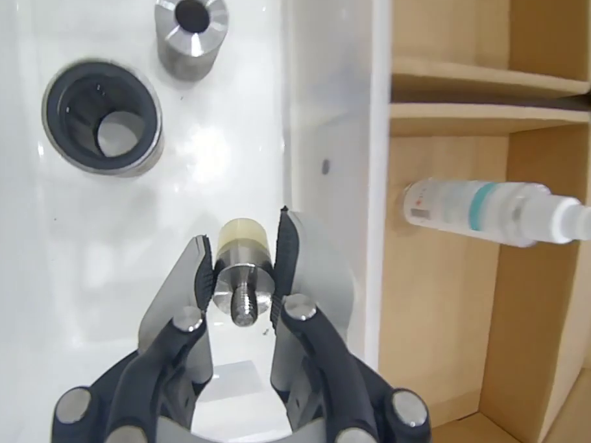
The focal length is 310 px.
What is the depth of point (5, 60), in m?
0.179
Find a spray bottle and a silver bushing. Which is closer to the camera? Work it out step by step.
Spray bottle: at (500, 213), depth ≈ 18.1 cm
Silver bushing: at (189, 26), depth ≈ 15.9 cm
Depths: 15.9 < 18.1
Answer: silver bushing
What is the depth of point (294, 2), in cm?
20.7
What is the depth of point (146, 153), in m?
0.146
